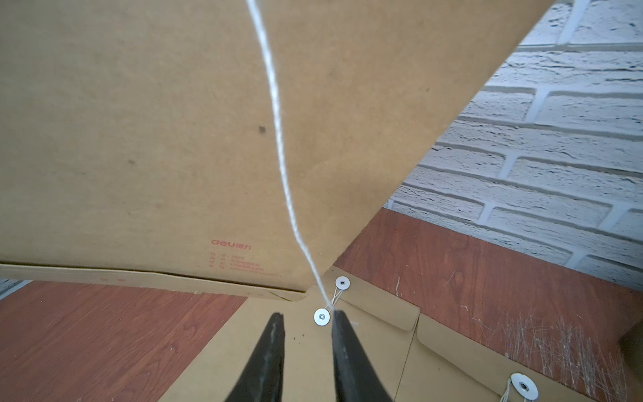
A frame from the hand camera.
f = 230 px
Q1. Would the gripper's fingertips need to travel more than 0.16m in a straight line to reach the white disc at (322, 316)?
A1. Yes.

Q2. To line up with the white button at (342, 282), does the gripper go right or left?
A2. Right.

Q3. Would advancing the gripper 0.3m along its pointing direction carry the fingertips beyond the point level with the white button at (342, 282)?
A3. Yes.

